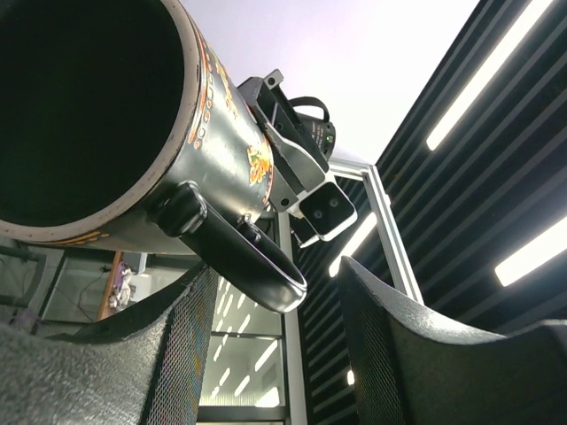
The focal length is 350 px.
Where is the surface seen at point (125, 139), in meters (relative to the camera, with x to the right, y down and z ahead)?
(-0.062, -0.029, 0.134)

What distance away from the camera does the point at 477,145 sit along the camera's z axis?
230.1 cm

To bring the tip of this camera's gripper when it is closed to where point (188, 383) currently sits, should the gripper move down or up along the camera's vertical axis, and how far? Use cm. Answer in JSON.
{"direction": "down", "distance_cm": 2.7}

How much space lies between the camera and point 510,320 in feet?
6.665

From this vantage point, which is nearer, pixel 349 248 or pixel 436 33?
pixel 436 33

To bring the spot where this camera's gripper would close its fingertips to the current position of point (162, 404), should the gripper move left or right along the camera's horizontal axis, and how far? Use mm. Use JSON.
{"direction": "left", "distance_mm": 24}

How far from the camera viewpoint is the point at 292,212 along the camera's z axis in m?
0.333

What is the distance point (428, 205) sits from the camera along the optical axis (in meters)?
2.627

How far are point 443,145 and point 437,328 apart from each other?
9.272 ft

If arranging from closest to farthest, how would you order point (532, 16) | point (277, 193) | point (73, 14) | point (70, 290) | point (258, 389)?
point (73, 14) < point (277, 193) < point (532, 16) < point (70, 290) < point (258, 389)

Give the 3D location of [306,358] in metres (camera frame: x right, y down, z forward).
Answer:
(0.260, 1.725, 4.157)

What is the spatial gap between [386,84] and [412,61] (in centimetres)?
6.6

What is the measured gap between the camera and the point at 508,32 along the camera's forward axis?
2.101m

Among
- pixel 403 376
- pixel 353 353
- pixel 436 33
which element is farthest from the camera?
pixel 436 33

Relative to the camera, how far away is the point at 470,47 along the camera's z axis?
246.2cm

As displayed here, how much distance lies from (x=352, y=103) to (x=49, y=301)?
3.878 metres

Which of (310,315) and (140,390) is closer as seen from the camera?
(140,390)

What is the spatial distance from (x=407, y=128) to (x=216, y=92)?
10.717ft

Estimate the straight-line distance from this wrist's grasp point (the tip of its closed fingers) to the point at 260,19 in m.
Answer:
0.600

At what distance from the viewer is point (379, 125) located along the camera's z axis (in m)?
0.826

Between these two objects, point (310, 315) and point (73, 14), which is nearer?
point (73, 14)

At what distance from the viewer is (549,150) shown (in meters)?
1.779

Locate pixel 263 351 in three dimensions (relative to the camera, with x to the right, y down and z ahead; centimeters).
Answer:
(-25.9, 170.3, 432.0)

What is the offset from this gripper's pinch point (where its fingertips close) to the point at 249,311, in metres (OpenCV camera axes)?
(-0.454, 1.247, 4.394)

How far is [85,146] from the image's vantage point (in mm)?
134

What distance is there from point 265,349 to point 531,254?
3338mm

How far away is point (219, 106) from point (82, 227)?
6.2 cm
